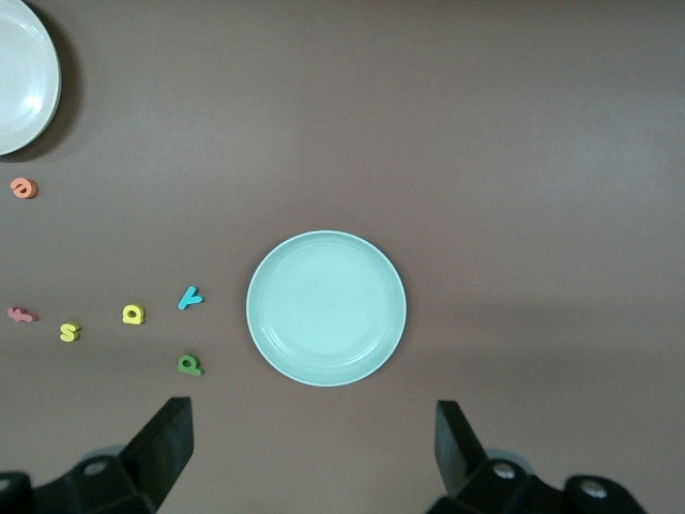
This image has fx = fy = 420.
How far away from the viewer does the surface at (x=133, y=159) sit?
522 millimeters.

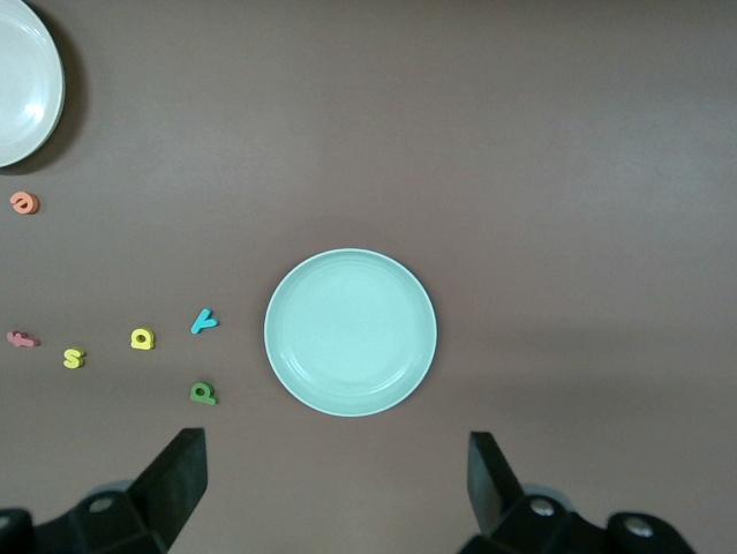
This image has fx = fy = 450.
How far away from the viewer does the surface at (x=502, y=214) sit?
515 millimeters.

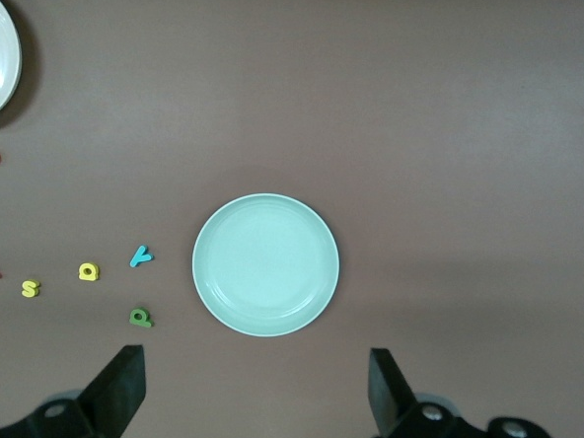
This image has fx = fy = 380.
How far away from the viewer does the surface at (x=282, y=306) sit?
542 millimeters.

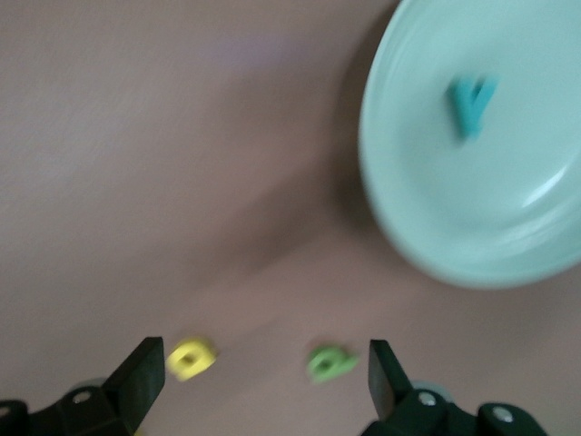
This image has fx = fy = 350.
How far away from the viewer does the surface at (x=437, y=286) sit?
250 millimeters.

